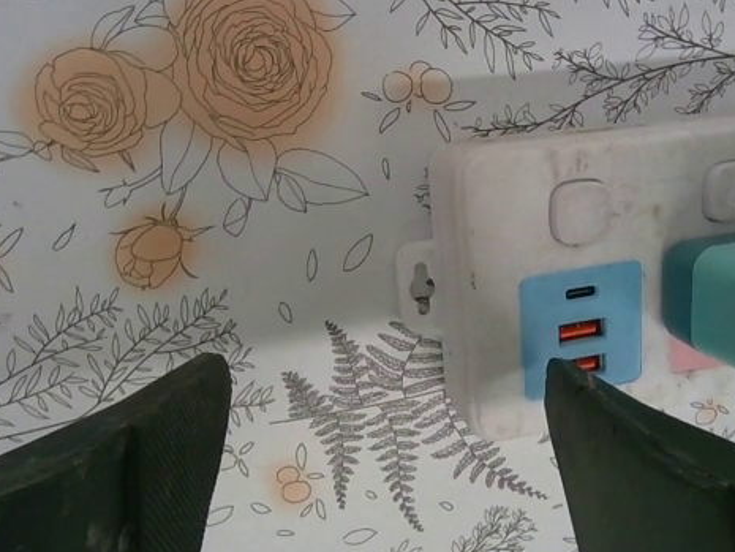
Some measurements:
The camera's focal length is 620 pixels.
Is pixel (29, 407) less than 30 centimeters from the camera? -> yep
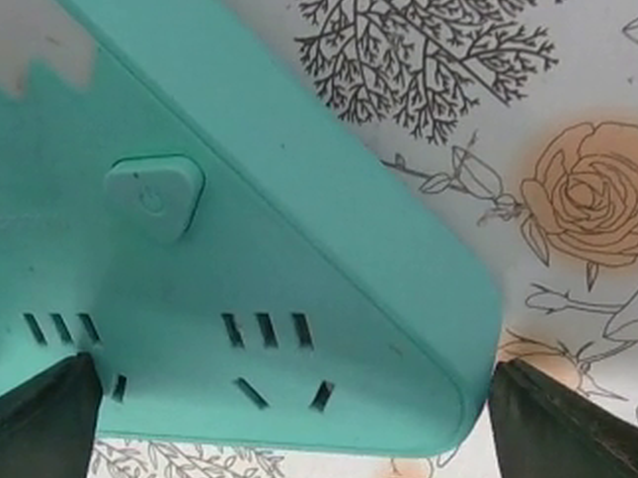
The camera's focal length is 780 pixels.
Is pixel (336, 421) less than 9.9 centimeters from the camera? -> nope
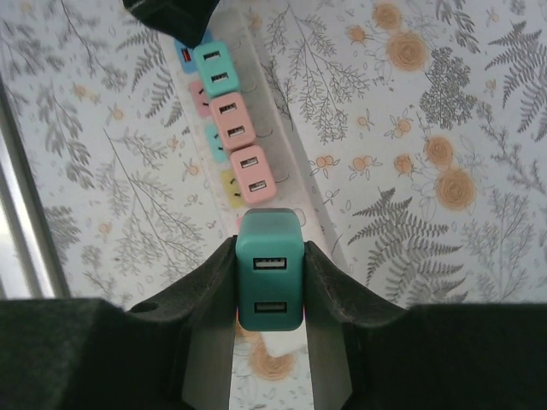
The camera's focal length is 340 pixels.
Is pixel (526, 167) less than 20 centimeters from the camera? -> nope
